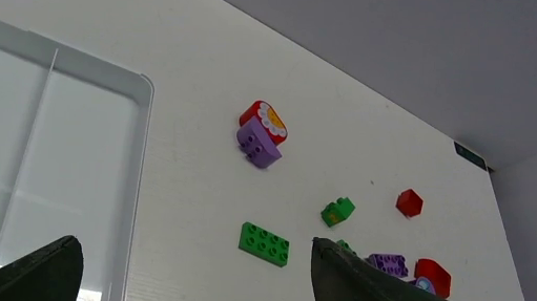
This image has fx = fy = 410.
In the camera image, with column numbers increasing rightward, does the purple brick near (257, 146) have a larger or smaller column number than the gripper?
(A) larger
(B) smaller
A
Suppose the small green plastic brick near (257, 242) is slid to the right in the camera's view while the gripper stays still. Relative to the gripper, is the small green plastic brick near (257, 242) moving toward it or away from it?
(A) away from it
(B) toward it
A
